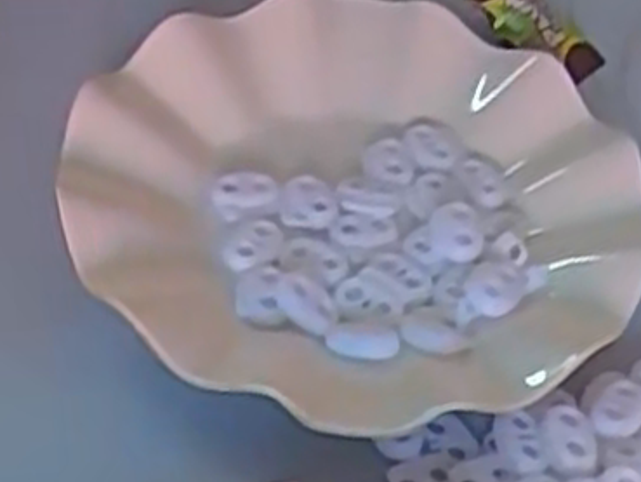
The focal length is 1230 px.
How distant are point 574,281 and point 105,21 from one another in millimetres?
345

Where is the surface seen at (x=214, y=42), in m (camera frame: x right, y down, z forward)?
(-0.036, -0.067, 0.431)

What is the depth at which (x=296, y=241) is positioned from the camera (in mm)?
380

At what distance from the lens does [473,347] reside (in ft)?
1.172

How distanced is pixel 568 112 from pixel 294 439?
0.538ft

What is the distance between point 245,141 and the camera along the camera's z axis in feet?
1.384

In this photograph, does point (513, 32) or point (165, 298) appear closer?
point (165, 298)

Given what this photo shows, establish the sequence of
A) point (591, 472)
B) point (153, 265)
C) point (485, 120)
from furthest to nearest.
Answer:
point (485, 120), point (153, 265), point (591, 472)

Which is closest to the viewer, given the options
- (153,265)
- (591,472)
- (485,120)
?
(591,472)

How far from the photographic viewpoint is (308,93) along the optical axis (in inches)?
17.09

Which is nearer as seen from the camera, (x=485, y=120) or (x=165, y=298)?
(x=165, y=298)

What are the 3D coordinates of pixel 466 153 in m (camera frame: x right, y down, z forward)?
(0.049, -0.029, 0.417)

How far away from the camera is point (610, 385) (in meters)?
0.350

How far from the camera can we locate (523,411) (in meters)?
0.340

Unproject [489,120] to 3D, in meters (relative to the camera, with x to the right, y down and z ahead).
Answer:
(0.058, -0.041, 0.425)

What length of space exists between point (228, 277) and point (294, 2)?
117 mm

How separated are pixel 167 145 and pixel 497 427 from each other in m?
0.144

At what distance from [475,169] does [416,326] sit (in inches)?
2.92

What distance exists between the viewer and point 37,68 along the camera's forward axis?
0.658 meters

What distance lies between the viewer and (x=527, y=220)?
0.397 m

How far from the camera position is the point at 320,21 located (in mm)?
440

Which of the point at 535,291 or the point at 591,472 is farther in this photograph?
the point at 535,291
